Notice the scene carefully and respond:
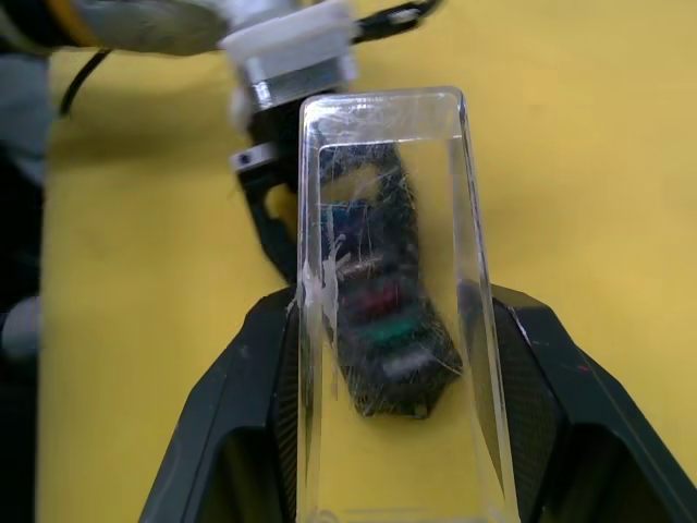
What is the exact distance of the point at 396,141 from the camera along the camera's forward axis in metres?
0.101

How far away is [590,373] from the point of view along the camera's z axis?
64mm

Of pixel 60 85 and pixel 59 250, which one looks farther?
pixel 60 85

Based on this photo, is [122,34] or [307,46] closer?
[307,46]

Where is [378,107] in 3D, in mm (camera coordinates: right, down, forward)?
(7, -37, 103)

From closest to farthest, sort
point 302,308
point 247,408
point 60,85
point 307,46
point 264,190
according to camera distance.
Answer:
point 247,408
point 302,308
point 307,46
point 264,190
point 60,85

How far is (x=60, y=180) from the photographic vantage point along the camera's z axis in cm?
27.1

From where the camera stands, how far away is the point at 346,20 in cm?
15.3

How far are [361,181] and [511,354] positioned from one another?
5.3 cm

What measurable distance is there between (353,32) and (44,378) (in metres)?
0.220

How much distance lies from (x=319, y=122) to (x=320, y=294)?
0.140 feet

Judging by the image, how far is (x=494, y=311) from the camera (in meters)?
0.081

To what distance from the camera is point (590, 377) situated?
6.3cm

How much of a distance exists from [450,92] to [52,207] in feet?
0.862

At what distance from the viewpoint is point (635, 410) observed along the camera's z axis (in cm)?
6.1

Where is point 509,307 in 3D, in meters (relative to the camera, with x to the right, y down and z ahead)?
(0.029, 0.009, 0.076)

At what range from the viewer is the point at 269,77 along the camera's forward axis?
0.511 feet

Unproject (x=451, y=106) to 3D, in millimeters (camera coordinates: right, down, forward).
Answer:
(25, -38, 104)

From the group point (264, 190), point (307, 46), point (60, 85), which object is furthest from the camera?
point (60, 85)

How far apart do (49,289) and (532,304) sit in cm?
25.5

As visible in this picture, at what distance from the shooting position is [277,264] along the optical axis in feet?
0.699

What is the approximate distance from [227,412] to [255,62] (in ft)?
0.436

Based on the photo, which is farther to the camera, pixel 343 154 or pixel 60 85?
pixel 60 85
